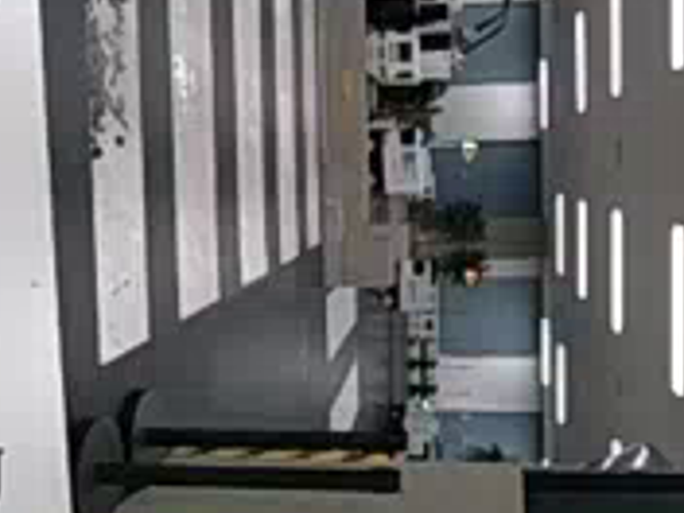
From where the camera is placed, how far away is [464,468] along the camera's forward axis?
3.00m

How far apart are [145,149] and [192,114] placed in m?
0.57

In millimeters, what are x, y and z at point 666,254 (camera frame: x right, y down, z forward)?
(2515, -22, 6671)

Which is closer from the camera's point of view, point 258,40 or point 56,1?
point 56,1

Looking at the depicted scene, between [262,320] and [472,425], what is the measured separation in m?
9.47

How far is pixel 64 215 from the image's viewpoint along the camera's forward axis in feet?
7.44

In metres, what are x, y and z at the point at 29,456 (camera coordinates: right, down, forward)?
(-0.223, 0.142, 0.597)

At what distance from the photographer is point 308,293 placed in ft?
20.00

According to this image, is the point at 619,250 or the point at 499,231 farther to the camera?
the point at 499,231

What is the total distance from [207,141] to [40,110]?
3030 millimetres

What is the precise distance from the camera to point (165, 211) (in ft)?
10.08

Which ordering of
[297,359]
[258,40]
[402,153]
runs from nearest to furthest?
1. [258,40]
2. [297,359]
3. [402,153]

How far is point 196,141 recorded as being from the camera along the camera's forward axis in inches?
135.02

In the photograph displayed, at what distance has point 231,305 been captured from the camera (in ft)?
13.08

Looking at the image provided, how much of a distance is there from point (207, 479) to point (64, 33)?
1.30 m

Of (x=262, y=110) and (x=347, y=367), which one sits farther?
(x=347, y=367)

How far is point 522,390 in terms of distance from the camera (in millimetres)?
13246

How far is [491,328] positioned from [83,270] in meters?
11.36

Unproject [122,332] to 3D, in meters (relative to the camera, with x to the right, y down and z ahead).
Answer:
(-0.705, 0.241, 2.686)

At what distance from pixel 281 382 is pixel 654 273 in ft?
11.68

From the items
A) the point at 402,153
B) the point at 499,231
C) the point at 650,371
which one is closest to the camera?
the point at 650,371

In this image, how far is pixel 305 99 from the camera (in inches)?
231.06

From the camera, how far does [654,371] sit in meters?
7.09
